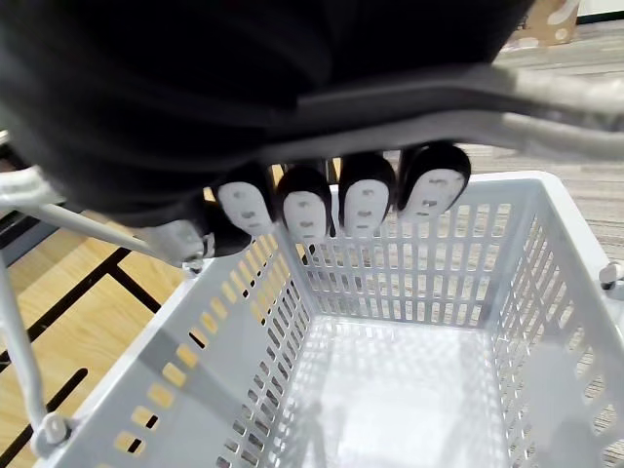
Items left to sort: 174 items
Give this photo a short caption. Black gripper above an empty plastic basket
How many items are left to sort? There are 174 items left to sort.
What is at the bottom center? A light grey plastic basket
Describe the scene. A black gripper with white-padded fingertips hangs over an empty, light grey plastic basket with slotted sides. Light wood and black bars show on the left, and a greyish wood-look floor is visible behind the basket.
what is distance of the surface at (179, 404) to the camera The surface at (179, 404) lies at roughly 20.3 cm from the camera.
